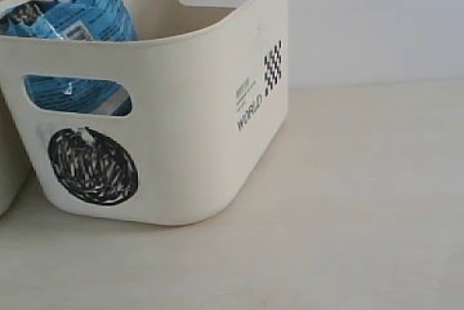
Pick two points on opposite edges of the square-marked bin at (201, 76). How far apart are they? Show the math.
Real span ≈ 23.6 cm
Opposite edges: (2, 88), (287, 85)
Apparent span = √((287 − 2)² + (88 − 85)²) = 285 px
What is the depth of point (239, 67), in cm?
45.1
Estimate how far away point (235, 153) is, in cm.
47.4
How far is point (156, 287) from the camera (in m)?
0.42
